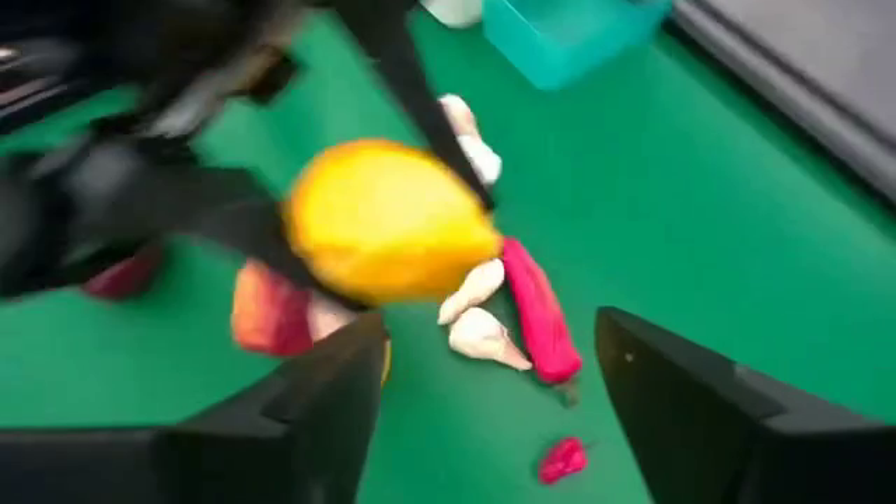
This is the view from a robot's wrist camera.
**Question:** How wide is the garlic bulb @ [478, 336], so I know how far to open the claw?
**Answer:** ~3.0 cm

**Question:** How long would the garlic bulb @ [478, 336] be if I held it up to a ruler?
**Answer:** ~6.8 cm

